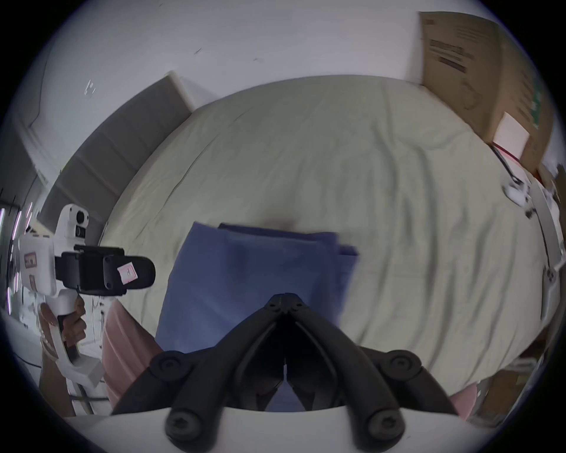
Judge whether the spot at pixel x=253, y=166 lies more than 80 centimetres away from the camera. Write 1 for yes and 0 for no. 0
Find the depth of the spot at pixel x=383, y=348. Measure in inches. The spot at pixel x=383, y=348 sits about 5.1 inches away.
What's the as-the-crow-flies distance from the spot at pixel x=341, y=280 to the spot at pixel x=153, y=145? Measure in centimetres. About 108.0 centimetres apart.
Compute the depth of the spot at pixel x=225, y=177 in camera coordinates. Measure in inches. Its depth is about 13.0 inches.
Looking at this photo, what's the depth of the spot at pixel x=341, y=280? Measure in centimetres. 17.2 centimetres, roughly.
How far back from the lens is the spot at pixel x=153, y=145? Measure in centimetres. The depth is 68.7 centimetres.
